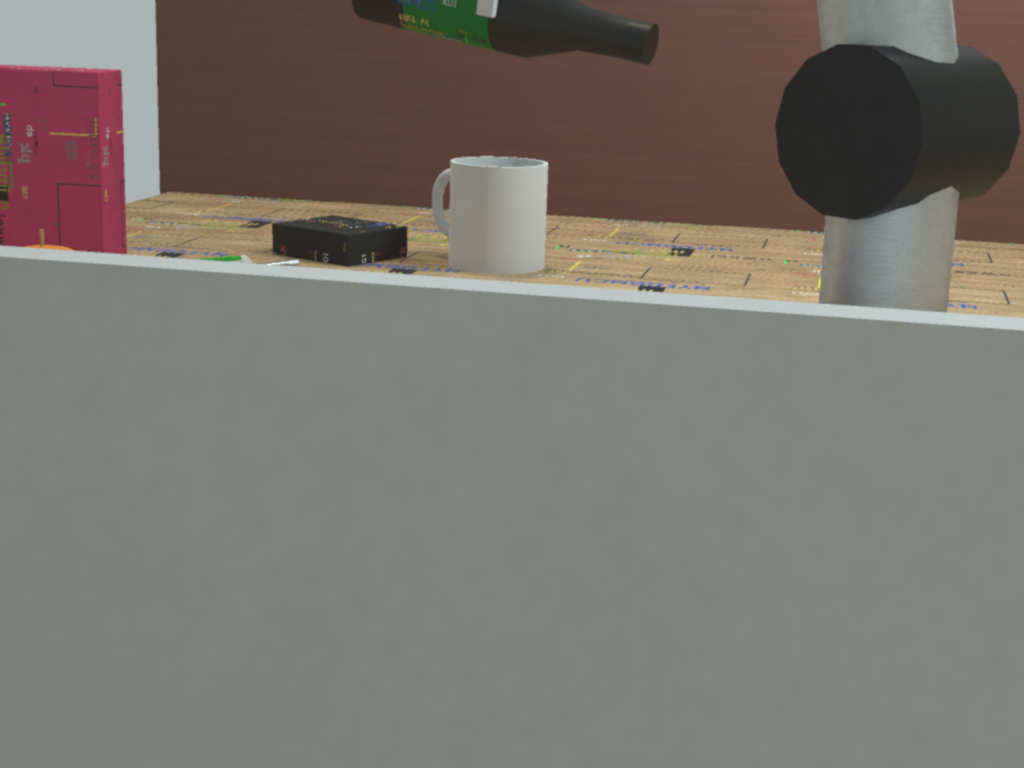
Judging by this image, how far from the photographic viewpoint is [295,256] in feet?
4.588

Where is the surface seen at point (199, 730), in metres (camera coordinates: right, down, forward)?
(-0.111, 0.123, 0.561)

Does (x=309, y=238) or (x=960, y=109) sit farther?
(x=309, y=238)

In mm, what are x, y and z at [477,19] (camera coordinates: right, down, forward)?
(-25, -265, 1149)

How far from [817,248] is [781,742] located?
108.2cm

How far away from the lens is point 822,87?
3.014 feet

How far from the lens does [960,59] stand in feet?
3.063

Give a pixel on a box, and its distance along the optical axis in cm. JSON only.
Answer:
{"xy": [62, 158], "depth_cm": 106.2}

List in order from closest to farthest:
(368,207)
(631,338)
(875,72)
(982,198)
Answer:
(631,338), (875,72), (982,198), (368,207)

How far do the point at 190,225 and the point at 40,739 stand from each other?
104.0 centimetres

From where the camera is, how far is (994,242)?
1.618 meters

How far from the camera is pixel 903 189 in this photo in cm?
89.1

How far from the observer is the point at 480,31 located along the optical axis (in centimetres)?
115.4

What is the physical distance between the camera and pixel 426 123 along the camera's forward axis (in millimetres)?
1722

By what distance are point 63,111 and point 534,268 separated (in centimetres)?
45.3

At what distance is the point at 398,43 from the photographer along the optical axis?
5.606ft

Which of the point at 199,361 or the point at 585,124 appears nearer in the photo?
the point at 199,361

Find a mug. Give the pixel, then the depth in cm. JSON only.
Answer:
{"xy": [494, 214], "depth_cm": 133.8}

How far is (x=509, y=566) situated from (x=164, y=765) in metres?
0.154
